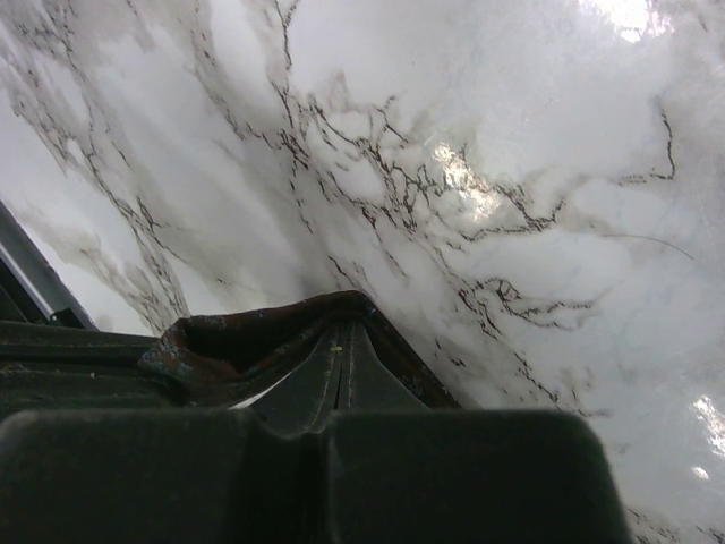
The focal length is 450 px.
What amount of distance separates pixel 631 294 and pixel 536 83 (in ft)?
0.183

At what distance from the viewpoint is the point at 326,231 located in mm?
149

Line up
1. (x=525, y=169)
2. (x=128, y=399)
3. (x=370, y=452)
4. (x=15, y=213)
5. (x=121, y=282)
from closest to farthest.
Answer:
(x=370, y=452)
(x=128, y=399)
(x=525, y=169)
(x=121, y=282)
(x=15, y=213)

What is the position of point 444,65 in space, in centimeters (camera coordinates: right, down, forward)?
(2.0, -5.3, 11.3)

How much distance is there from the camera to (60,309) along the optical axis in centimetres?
28.1

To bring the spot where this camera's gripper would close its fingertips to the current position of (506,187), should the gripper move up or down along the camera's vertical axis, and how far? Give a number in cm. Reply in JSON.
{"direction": "up", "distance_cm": 4.2}

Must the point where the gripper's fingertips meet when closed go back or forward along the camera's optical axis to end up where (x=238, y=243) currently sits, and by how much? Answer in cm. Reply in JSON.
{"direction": "forward", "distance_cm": 2.4}

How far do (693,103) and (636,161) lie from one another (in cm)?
1.5

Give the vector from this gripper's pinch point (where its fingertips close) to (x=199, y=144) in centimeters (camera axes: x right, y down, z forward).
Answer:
(-5.6, -6.8, 1.7)

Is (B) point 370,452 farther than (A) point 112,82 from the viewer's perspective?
No

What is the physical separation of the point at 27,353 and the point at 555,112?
0.124 meters

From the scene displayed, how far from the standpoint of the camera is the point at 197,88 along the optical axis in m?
0.158

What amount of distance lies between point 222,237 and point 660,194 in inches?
5.72

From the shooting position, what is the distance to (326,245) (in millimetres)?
151

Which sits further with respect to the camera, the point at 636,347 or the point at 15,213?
the point at 15,213

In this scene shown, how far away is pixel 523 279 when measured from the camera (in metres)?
0.120

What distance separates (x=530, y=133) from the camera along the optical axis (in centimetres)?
10.8

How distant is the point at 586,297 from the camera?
114mm

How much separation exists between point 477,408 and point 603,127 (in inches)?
3.49

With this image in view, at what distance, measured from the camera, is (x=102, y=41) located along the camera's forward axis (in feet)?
0.575

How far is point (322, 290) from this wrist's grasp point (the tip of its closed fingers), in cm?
1.9

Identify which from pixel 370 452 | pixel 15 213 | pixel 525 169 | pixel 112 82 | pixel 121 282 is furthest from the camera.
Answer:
pixel 15 213

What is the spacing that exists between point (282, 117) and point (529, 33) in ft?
0.252

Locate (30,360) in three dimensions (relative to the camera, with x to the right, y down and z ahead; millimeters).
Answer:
(-66, 17, 86)

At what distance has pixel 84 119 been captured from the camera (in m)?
0.198

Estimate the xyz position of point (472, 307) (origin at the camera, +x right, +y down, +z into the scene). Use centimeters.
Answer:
(3.2, 1.0, 13.1)
